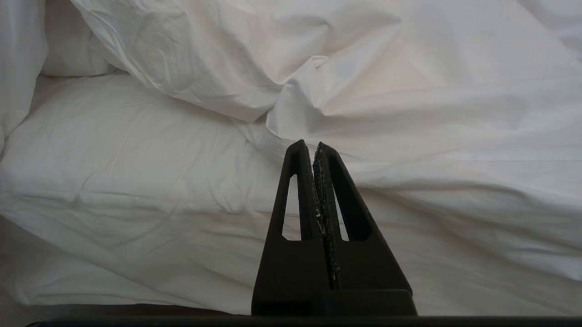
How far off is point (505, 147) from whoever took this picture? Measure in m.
approx. 0.207m

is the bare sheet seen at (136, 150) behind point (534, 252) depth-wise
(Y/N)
Y

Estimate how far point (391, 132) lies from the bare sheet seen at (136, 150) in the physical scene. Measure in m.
approx. 0.265m

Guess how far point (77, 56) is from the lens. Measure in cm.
approx. 38.6cm

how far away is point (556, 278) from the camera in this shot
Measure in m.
approx. 0.258m

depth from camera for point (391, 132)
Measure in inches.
approx. 9.3in

